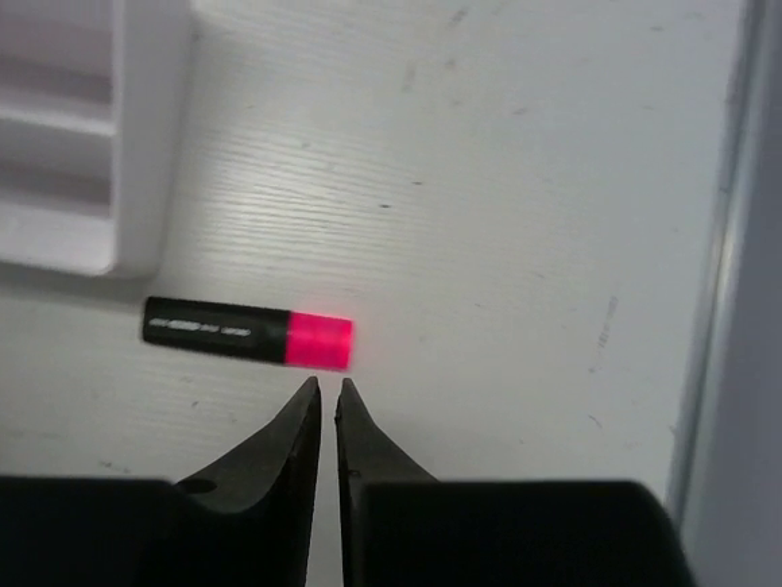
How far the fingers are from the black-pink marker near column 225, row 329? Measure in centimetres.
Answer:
12.6 cm
